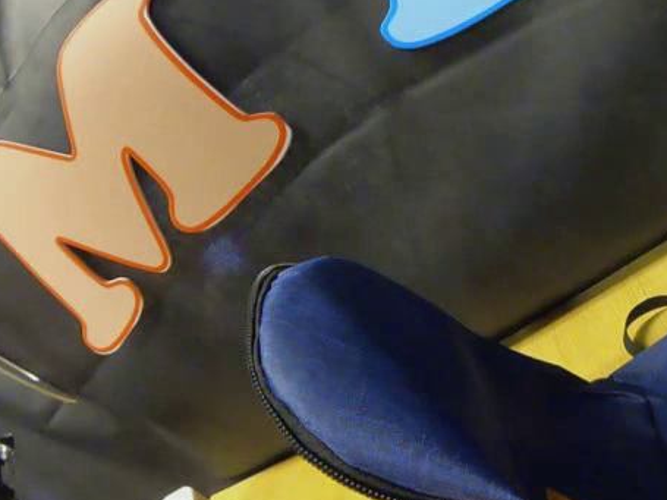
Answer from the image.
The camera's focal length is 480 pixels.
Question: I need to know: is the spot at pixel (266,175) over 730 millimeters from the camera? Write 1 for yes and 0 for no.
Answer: 0

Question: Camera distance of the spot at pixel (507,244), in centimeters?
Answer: Roughly 41.5 centimeters

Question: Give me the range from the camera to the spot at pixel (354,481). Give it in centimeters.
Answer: Roughly 12.1 centimeters

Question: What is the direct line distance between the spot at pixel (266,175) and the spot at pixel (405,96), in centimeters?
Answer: Roughly 14.1 centimeters

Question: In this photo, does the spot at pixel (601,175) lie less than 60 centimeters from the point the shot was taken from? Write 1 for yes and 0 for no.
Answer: 1

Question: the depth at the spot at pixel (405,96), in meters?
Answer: Roughly 0.375 meters

